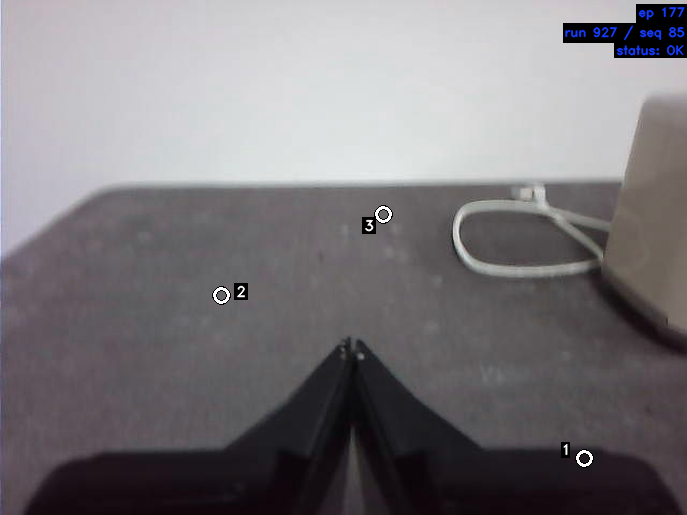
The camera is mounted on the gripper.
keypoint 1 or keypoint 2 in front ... Keypoint 1.
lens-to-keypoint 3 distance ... 65.9 centimeters.
